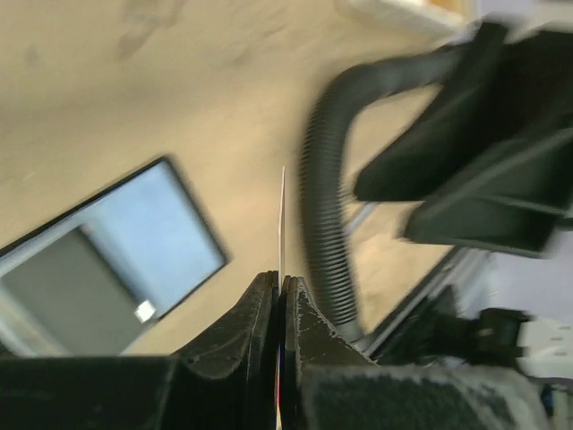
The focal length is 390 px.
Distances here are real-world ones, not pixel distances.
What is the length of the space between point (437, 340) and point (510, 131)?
46.2 cm

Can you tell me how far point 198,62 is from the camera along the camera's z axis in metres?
0.321

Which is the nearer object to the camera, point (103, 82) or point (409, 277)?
point (103, 82)

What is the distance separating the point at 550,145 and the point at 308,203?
244 mm

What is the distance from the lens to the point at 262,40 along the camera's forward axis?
14.46 inches

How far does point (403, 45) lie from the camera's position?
0.545 meters

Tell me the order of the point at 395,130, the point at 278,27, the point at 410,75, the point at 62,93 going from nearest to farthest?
the point at 62,93 → the point at 278,27 → the point at 410,75 → the point at 395,130

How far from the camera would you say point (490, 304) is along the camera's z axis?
2.618 feet

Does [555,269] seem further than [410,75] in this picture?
Yes

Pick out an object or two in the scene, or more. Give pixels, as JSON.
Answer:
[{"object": "card", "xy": [282, 223]}]

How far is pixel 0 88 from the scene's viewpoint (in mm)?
232

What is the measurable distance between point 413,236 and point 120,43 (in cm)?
24.6

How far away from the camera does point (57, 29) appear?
0.824 ft

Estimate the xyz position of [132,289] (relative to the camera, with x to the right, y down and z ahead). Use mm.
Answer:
(-107, 53, 274)

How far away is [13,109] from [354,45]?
0.364m

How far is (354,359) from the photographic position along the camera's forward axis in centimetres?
7.0

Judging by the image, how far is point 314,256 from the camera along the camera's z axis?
386 mm

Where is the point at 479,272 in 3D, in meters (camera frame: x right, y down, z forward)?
(0.383, 0.115, 0.747)
